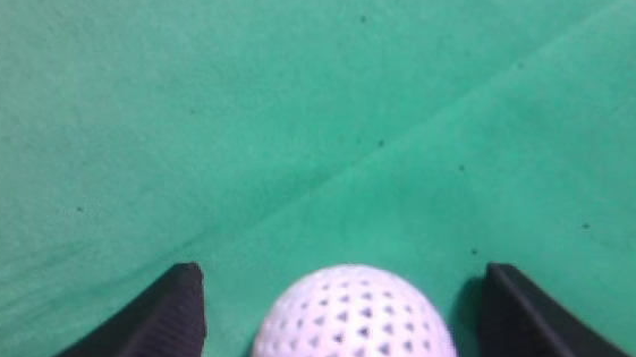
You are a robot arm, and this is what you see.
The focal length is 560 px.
Operator: What's the distance from the claw tips to the ball seen at (x=355, y=355)?
a: 5 cm
b: 3 cm
c: 8 cm
Robot: b
